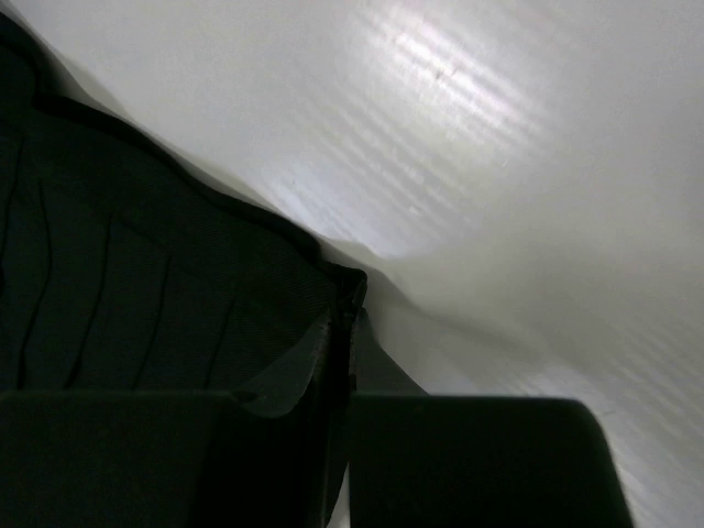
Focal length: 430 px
In terms of distance to the camera, which is greater: the skirt at (143, 286) or point (499, 96)?
Answer:
the skirt at (143, 286)
Check if point (543, 48) is closer to camera than point (321, 202). (yes/no)
Answer:
yes
Seen from the camera, which is farther off, point (386, 53) or point (179, 358)?
Answer:
point (179, 358)
If you stretched a string from the skirt at (143, 286) straight to point (321, 202), how long would it be?
Answer:
11.0 cm
